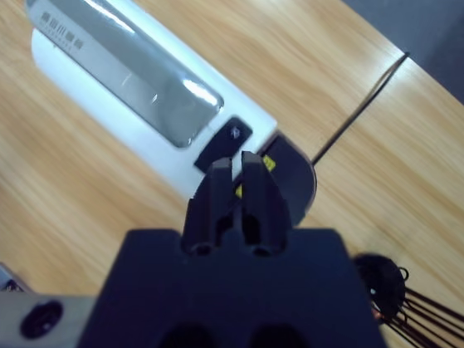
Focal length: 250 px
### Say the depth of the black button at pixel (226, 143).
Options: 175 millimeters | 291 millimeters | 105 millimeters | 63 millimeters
175 millimeters

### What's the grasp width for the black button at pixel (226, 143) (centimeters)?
1.9 centimeters

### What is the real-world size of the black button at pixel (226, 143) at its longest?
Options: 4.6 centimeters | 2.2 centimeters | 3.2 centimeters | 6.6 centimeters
4.6 centimeters

